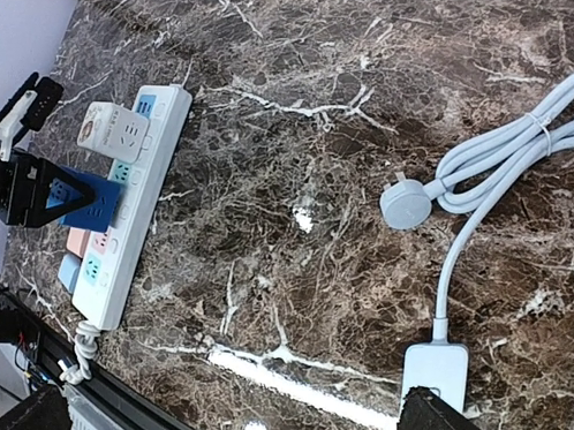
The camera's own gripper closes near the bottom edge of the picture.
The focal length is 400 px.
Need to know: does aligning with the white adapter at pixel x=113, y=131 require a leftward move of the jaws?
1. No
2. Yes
2
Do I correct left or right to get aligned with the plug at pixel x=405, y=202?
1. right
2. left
1
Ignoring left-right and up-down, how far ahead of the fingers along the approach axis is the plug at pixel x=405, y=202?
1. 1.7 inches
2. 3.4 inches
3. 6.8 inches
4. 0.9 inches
3
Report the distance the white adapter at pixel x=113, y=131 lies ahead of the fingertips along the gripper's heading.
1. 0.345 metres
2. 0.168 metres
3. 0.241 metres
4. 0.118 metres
1
